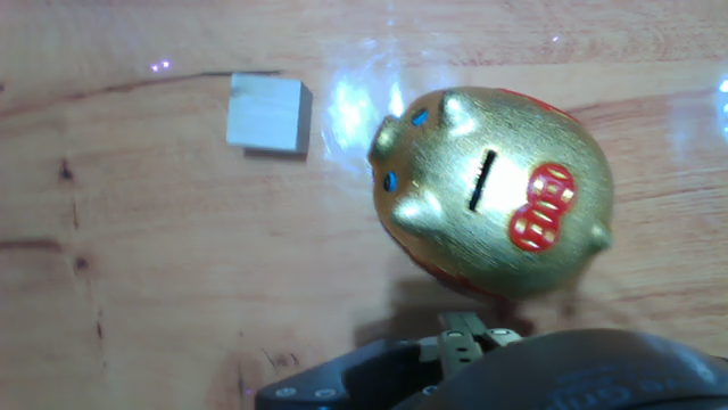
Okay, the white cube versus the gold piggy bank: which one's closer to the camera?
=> The gold piggy bank
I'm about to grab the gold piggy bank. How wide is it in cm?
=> 14.8 cm
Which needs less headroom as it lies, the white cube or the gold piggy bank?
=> The white cube
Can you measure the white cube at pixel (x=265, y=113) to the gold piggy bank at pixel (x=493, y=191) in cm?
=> 17.3 cm
